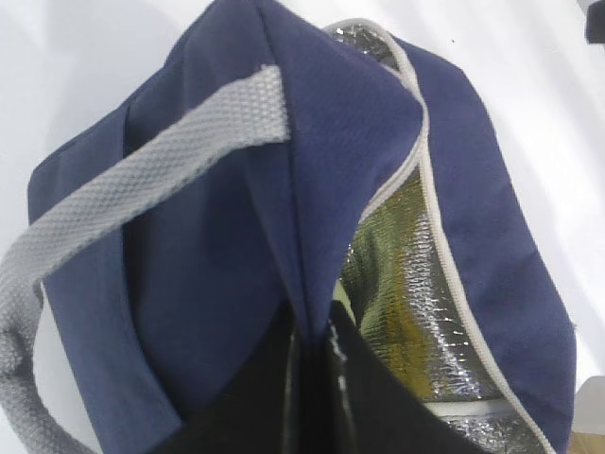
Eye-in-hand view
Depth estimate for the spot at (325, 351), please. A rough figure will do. Its depth is about 93 mm.
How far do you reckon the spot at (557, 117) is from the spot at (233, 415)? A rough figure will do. About 646 mm.
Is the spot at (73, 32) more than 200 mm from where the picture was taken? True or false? true
